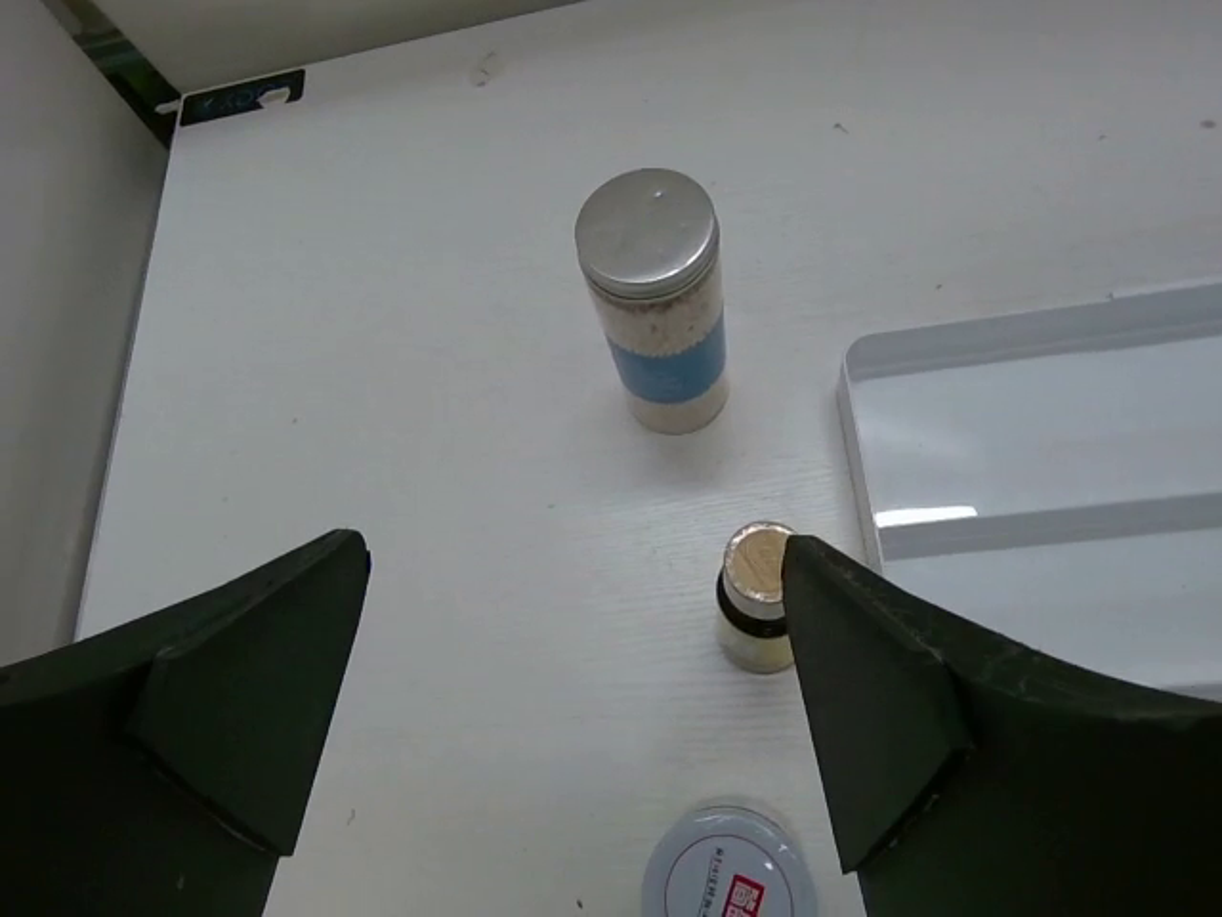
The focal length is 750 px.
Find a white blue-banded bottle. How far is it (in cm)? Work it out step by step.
Position in the image: (646, 228)
Edges: (596, 304), (720, 297)
Size in the image = sqrt((720 - 596)^2 + (304 - 297)^2) = 124 px
Actual size ≈ 5.4 cm
Depth = focal length * actual size / size in the image = 750 * 5.4 / 124 = 32.7 cm
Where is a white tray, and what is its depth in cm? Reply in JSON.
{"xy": [1037, 453], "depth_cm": 38.0}
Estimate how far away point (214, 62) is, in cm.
61.8
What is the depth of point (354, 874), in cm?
37.7
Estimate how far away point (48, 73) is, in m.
0.55
